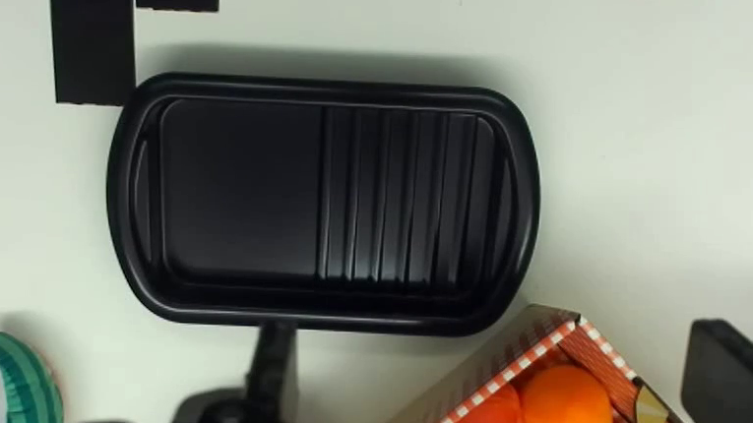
- Do you know how wide the black ridged rectangular tray @ (326, 202) is, in inches?
- 5.9 in
- Length of the black ridged rectangular tray @ (326, 202) (longest side), in inches?
- 10.1 in
